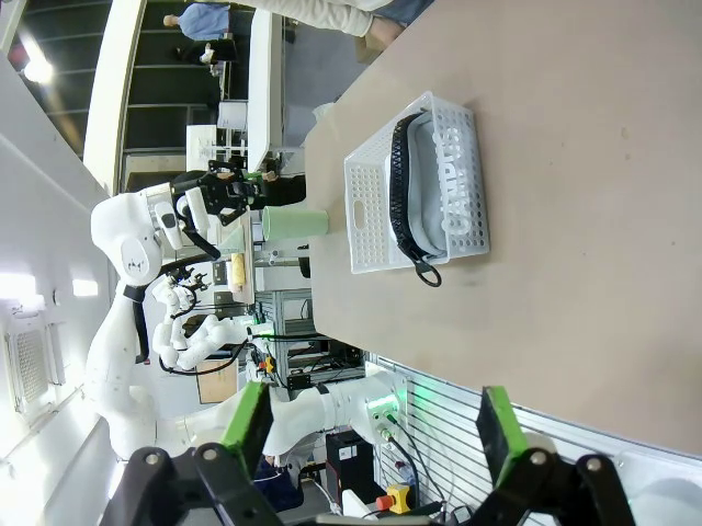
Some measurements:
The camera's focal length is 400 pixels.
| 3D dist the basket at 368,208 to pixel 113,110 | 170in. |
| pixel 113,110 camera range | 145in. |
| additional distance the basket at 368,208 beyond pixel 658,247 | 18in. |
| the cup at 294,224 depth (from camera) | 39in. |
